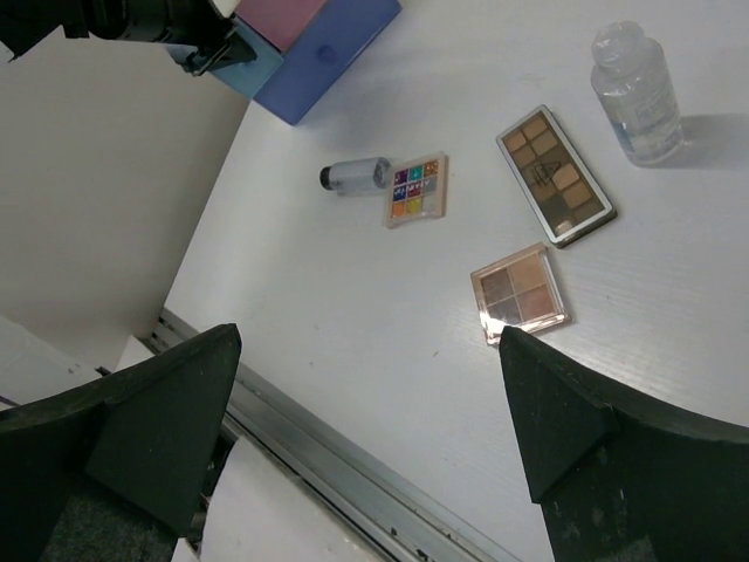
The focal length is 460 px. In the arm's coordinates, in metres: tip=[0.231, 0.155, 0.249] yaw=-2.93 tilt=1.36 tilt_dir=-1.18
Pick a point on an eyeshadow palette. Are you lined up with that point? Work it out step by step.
Eyeshadow palette: at (568, 199)
Spot straight below the gripper: (593, 415)
Gap right in the picture ≈ 0.013 m (measured in the arm's xy plane; from this camera angle, the point appears left of the landing spot)
Gap up in the picture ≈ 0.165 m
Picture right, in the arm's axes = (cos(yaw), sin(yaw)) = (cos(-2.93), sin(-2.93)) = (-0.978, -0.210)
Picture up, in the arm's axes = (-sin(yaw), cos(yaw)) = (0.210, -0.978)
Move = gap right · picture right + gap up · picture up = 0.013 · (-0.978, -0.210) + 0.165 · (0.210, -0.978) = (0.022, -0.164) m
Target = tip + move = (0.231, 0.155) + (0.022, -0.164) = (0.253, -0.009) m
Length of the move = √(0.022² + (-0.164)²) = 0.165 m
Lined up (within 0.02 m)? 0.165 ≥ 0.02, so no
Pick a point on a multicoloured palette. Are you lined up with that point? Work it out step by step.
Multicoloured palette: at (417, 187)
Spot straight below the gripper: (593, 415)
Gap right in the picture ≈ -0.132 m
Gap up in the picture ≈ 0.239 m
Picture right, in the arm's axes = (cos(yaw), sin(yaw)) = (cos(-2.93), sin(-2.93)) = (-0.978, -0.210)
Picture up, in the arm's axes = (-sin(yaw), cos(yaw)) = (0.210, -0.978)
Move = gap right · picture right + gap up · picture up = -0.132 · (-0.978, -0.210) + 0.239 · (0.210, -0.978) = (0.179, -0.206) m
Target = tip + move = (0.231, 0.155) + (0.179, -0.206) = (0.410, -0.051) m
Length of the move = √(0.179² + (-0.206)²) = 0.273 m
Lined up (within 0.02 m)? 0.273 ≥ 0.02, so no
